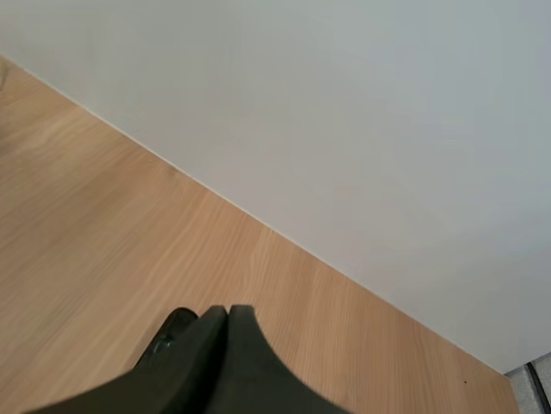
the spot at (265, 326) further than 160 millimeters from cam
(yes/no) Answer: Yes
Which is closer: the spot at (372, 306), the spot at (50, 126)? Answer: That's the spot at (50, 126).
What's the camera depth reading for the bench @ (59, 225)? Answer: 322 millimeters.
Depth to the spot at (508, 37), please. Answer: Roughly 307 millimeters from the viewpoint.
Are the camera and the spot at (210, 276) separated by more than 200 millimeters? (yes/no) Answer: Yes
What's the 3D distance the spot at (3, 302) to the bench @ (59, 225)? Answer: 82 millimeters or so.
